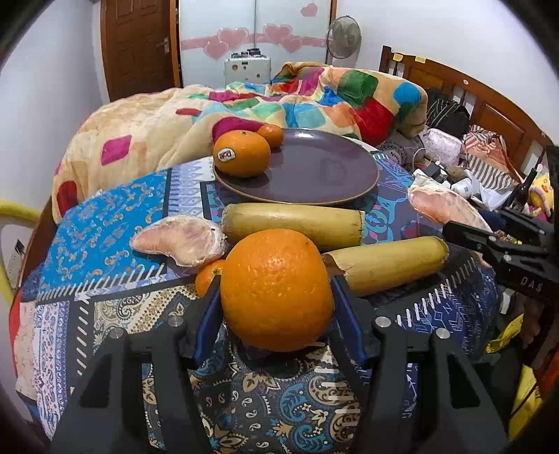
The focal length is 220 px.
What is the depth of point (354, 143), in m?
0.28
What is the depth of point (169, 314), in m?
0.13
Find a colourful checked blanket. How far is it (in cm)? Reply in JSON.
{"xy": [136, 136], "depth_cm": 41.3}
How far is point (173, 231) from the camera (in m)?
0.16
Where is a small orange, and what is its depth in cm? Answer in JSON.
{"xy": [241, 153], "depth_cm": 19.9}
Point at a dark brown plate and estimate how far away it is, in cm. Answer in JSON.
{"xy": [317, 167], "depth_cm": 25.6}
